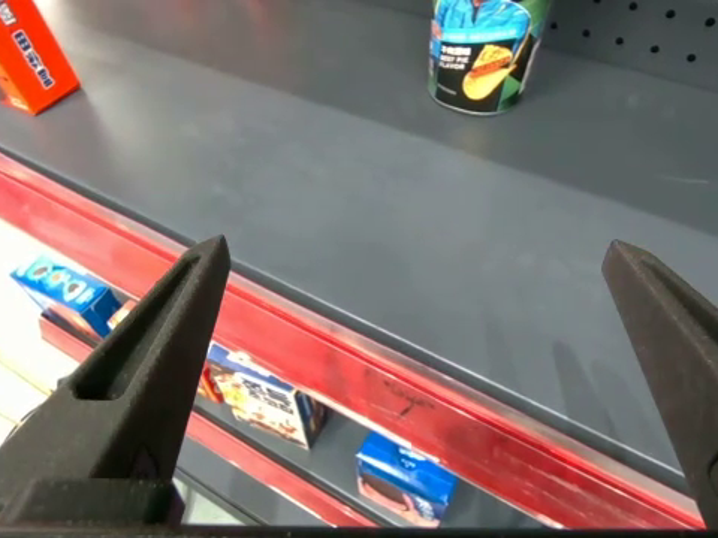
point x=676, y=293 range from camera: 10 cm.
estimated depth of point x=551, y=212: 29 cm.
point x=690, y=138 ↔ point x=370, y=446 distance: 40 cm.
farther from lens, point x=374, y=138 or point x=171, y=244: Point x=374, y=138.
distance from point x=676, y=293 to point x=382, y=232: 19 cm.
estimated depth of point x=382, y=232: 28 cm.
